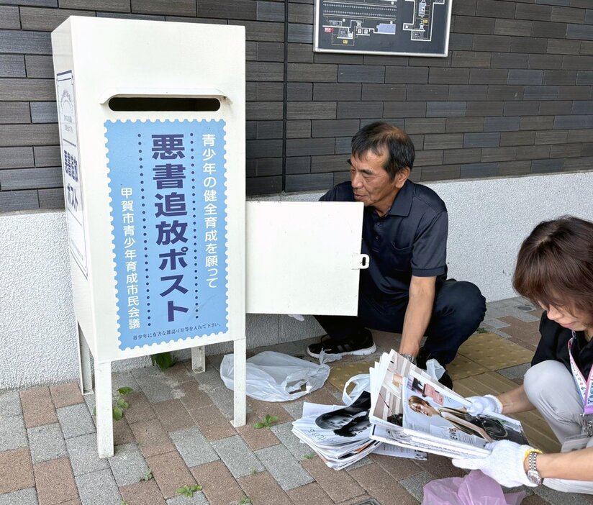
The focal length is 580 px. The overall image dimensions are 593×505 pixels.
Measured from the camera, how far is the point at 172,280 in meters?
2.37

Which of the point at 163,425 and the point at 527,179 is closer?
the point at 163,425

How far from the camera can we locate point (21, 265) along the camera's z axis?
2.88 meters

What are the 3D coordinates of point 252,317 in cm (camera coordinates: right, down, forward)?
(-27, 40, 352)

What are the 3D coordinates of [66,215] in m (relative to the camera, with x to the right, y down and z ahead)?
(-1.13, -0.18, 2.84)

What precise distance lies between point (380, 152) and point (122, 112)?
1.24 meters

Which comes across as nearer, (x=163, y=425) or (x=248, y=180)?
(x=163, y=425)

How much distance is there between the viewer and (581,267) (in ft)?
5.80

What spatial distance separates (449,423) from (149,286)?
1268mm

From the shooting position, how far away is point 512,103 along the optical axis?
416cm

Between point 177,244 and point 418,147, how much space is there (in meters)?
2.11

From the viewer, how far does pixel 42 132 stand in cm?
278

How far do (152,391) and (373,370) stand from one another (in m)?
1.34

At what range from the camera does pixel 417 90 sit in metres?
3.74

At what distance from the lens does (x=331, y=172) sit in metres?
3.57

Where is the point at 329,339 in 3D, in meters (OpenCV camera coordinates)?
(0.20, 0.54, 3.59)

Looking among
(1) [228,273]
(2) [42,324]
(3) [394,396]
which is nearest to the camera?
(3) [394,396]

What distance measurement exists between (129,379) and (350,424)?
1.27 metres

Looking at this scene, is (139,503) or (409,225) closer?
(139,503)

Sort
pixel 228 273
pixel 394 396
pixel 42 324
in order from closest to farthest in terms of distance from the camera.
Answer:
pixel 394 396 → pixel 228 273 → pixel 42 324

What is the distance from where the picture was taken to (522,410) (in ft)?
7.93

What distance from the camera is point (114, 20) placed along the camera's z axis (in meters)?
2.02

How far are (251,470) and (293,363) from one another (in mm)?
977
